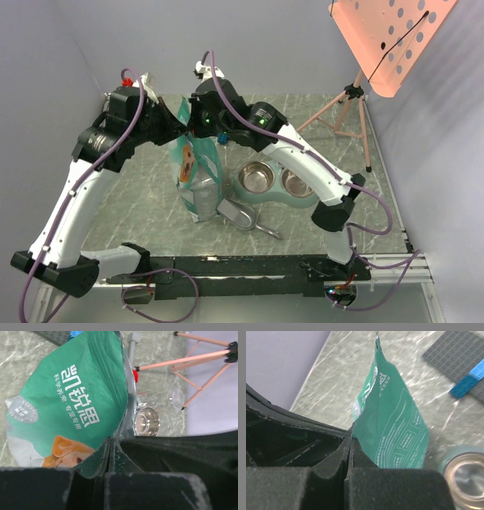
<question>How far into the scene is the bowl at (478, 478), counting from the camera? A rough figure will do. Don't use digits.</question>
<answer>Thirty-nine centimetres.</answer>
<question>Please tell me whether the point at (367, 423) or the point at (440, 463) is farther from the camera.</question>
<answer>The point at (440, 463).</answer>
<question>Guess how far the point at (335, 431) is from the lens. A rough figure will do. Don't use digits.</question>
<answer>Fifteen centimetres.</answer>
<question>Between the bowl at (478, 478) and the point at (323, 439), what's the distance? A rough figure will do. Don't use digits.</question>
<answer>Forty-one centimetres.</answer>
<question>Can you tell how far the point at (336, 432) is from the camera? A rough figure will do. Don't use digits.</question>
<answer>Fifteen centimetres.</answer>
